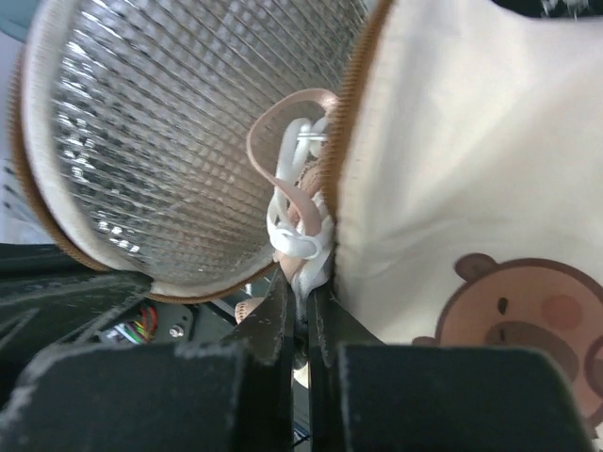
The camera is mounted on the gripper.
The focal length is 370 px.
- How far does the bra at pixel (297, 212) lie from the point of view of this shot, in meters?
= 0.116
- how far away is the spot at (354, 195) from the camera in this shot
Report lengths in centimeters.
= 12.1
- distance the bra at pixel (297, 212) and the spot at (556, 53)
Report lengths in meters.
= 0.112
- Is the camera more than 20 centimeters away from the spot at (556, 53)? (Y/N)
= N
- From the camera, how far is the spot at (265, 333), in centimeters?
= 8.3
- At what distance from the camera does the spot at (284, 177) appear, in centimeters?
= 12.2
